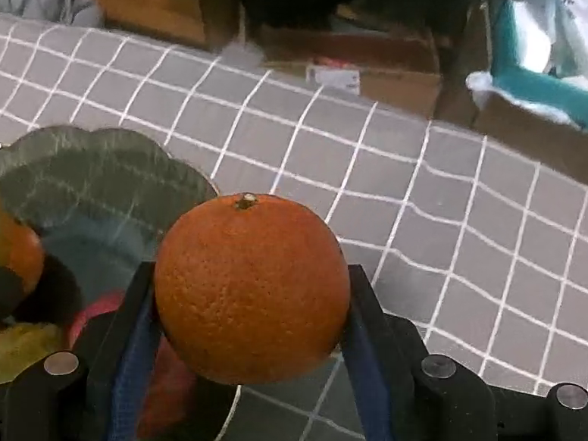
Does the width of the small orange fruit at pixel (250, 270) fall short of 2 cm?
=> No
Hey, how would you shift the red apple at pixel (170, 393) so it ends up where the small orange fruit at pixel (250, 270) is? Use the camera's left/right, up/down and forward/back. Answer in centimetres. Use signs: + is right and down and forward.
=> (+3.3, -7.6, -8.8)
